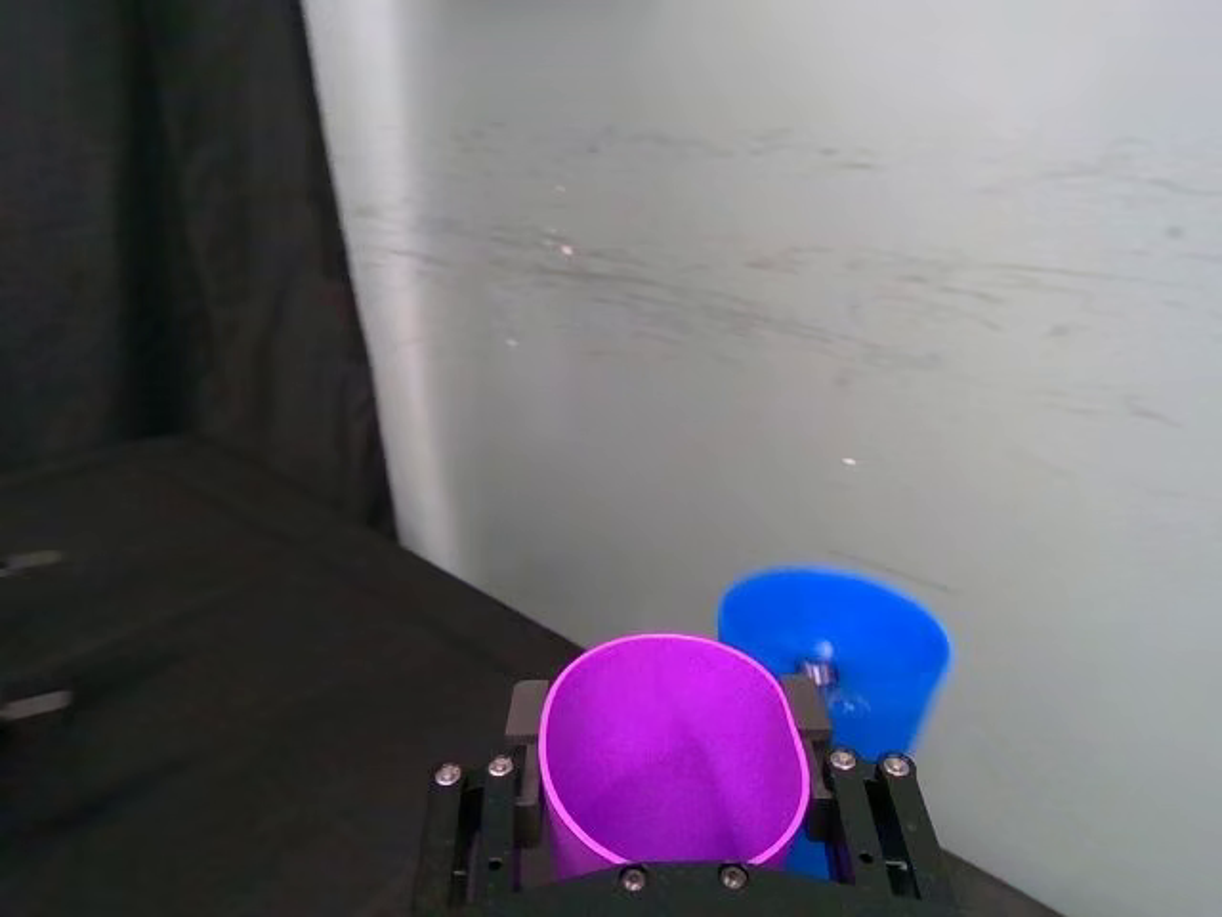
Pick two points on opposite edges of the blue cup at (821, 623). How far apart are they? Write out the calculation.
True span ≈ 6.0 cm
Edges: (763, 571), (925, 717)
Span in pixels = √((925 − 763)² + (717 − 571)²) = 218 px
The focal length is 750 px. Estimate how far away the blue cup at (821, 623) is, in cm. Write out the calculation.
Distance from the camera = focal length × true span / span in pixels = 750 × 6.0 / 218 = 20.6 cm
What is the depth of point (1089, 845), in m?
0.62
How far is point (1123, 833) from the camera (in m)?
0.59
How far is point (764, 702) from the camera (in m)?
0.15
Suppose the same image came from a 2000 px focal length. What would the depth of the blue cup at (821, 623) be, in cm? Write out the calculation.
Distance from the camera = focal length × true span / span in pixels = 2000 × 6.0 / 218 = 55.0 cm
